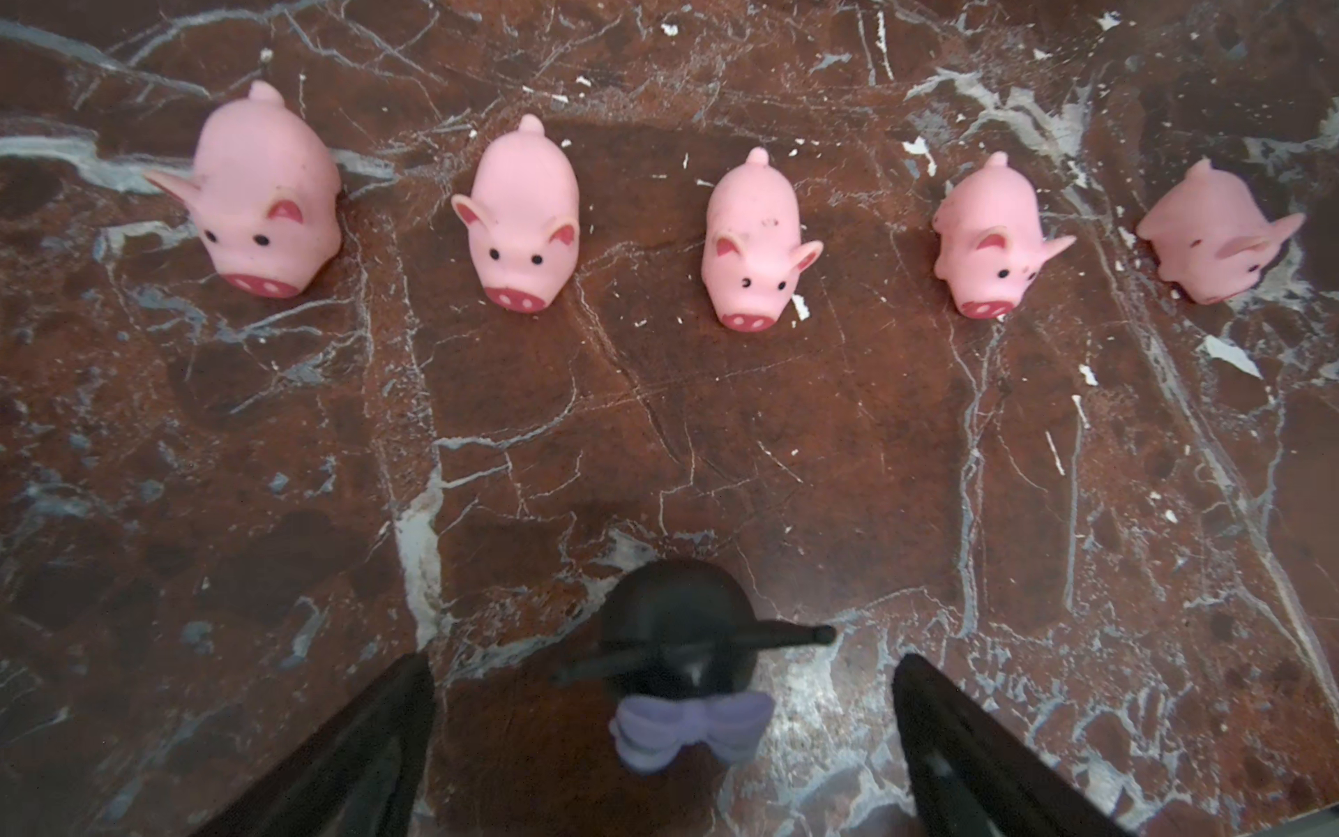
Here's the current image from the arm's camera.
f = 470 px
The estimated distance from the pink pig at (258, 193) to the figurine at (755, 257) is 13.1 centimeters.
The breadth of the figurine at (755, 257) is about 3.3 centimeters.
